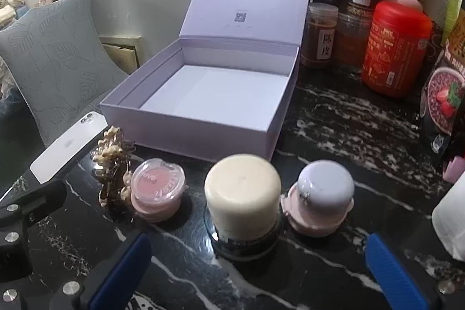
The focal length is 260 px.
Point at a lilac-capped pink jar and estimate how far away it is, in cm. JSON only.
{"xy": [321, 198], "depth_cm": 20.1}
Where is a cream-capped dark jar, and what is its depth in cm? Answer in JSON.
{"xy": [242, 198], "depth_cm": 16.5}
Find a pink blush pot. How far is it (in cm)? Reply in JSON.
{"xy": [158, 192], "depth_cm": 22.5}
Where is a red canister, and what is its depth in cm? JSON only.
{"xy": [396, 52], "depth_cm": 33.7}
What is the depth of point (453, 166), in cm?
25.9
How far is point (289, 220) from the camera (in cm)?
23.4
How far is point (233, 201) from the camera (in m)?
0.163
